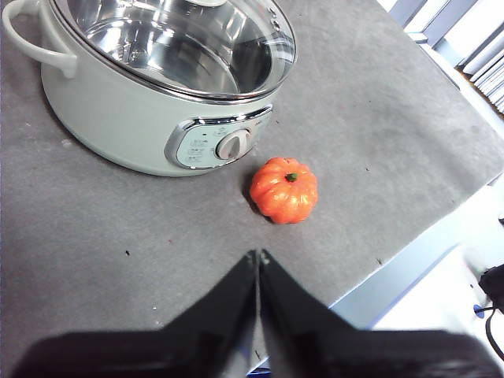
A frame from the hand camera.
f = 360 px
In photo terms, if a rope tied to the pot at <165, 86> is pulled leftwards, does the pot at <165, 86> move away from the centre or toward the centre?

away from the centre

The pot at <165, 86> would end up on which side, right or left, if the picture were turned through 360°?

left

